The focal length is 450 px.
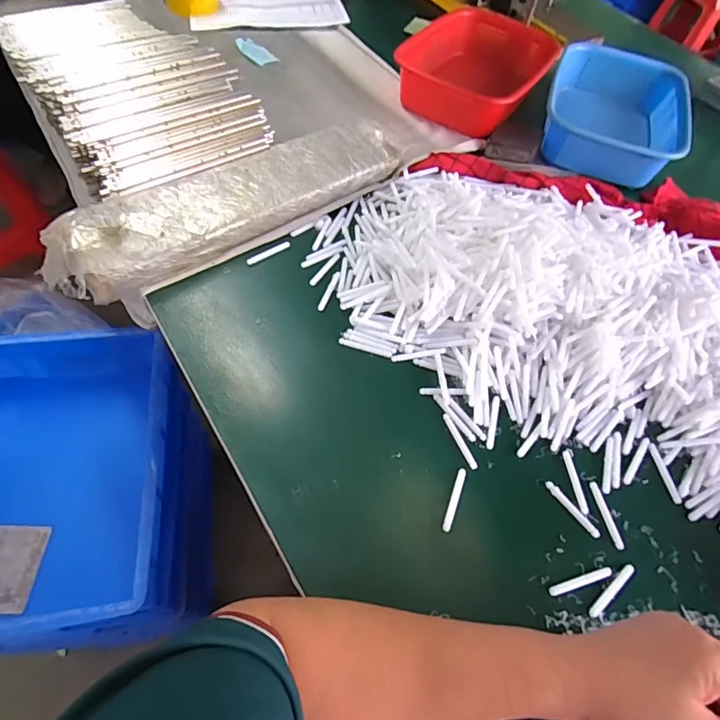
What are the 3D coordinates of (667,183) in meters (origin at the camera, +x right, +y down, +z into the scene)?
(0.455, -0.262, 0.675)

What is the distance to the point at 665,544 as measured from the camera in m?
0.415

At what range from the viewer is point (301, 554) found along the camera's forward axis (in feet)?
1.238

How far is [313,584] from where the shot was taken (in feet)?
1.206

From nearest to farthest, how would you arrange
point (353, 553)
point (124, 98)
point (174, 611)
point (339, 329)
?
point (353, 553), point (339, 329), point (124, 98), point (174, 611)

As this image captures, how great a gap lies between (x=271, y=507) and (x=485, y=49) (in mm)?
861

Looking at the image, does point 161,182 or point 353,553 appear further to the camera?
point 161,182

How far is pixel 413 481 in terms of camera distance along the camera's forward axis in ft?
1.376

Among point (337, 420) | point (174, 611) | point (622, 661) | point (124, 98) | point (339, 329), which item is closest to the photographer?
point (622, 661)

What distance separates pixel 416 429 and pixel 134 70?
1.927 feet

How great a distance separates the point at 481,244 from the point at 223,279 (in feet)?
0.999

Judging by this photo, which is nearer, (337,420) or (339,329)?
(337,420)

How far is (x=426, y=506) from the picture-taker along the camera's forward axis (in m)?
0.408

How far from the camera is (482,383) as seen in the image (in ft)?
1.564

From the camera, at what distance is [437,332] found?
19.81 inches

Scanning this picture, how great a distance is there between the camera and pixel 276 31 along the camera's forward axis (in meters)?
0.838

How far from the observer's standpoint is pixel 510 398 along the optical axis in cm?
47.5

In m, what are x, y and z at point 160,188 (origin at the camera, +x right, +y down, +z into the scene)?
(-0.236, -0.202, 0.532)

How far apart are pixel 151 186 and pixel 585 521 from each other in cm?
58.2

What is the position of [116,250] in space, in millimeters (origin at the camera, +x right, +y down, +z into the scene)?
(-258, -116, 477)

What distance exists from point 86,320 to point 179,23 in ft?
2.306

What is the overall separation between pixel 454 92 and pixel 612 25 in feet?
2.051

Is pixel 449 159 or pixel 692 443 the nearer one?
pixel 692 443
